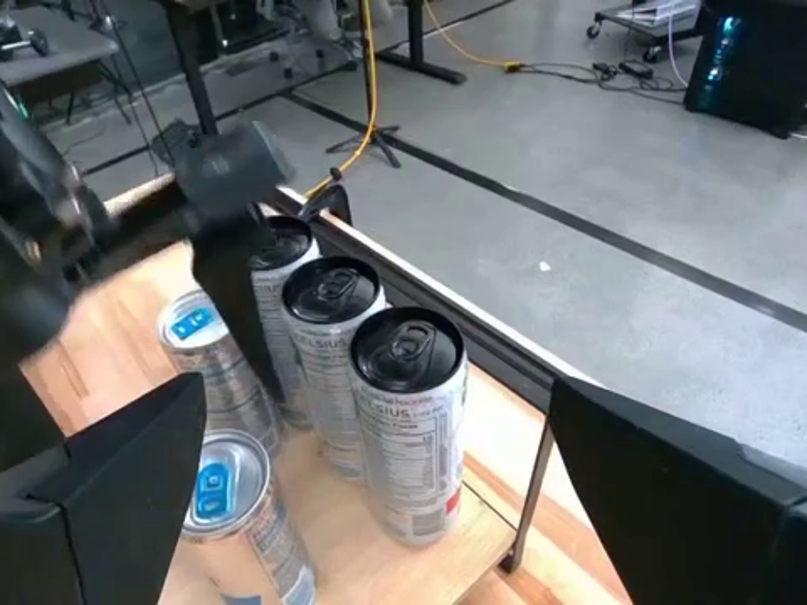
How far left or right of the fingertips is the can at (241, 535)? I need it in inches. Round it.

Left by 2 inches

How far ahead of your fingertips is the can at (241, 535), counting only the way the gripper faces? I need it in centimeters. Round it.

9 centimeters

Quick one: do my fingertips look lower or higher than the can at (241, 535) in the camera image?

Higher

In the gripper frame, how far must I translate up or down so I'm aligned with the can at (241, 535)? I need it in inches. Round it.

Down by 5 inches

